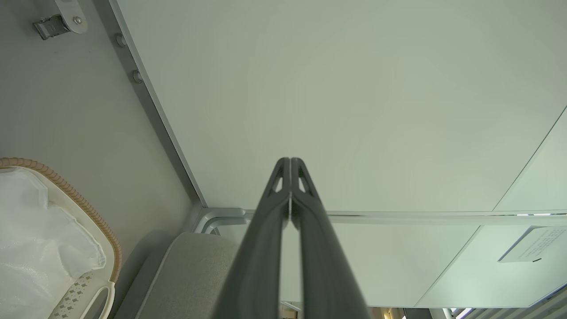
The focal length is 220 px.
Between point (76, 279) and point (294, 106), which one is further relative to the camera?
point (294, 106)

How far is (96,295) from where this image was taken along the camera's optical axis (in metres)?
0.358

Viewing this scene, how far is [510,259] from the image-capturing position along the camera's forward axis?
952mm

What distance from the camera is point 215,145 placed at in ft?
2.302

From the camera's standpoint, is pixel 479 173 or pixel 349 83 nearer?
pixel 349 83

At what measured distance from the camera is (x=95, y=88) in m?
0.500

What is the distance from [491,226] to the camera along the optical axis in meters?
0.816

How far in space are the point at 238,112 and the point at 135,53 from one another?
29.7 centimetres

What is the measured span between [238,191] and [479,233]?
980 mm

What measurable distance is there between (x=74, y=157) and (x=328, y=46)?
2.020ft

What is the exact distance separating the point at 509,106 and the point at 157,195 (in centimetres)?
105.4

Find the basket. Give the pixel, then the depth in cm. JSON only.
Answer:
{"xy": [93, 222], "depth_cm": 35.9}

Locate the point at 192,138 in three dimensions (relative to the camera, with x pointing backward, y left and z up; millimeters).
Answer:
(-691, 298, 41)

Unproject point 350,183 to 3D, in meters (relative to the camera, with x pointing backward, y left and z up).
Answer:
(-0.759, -0.228, -0.112)

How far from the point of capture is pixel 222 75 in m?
0.555

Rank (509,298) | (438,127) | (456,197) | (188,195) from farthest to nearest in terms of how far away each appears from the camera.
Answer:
(509,298)
(188,195)
(456,197)
(438,127)

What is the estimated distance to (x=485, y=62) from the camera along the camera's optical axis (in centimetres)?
47.3

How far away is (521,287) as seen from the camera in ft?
3.710
